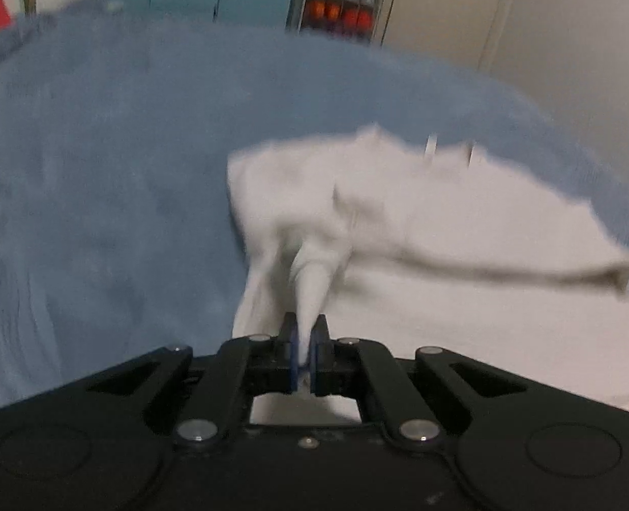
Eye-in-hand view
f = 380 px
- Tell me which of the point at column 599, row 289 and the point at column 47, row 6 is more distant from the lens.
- Probably the point at column 47, row 6.
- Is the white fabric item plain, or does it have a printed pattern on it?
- The white fabric item looks plain, with no printed pattern.
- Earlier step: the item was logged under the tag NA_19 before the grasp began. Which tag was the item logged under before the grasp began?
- The item was logged under the tag NA_19.
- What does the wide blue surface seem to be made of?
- It seems to be made of soft fabric.
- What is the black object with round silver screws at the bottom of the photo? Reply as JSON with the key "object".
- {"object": "gripper"}
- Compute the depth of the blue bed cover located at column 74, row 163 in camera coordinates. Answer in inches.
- It's about 14.2 in away.
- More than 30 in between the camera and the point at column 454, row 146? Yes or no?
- no
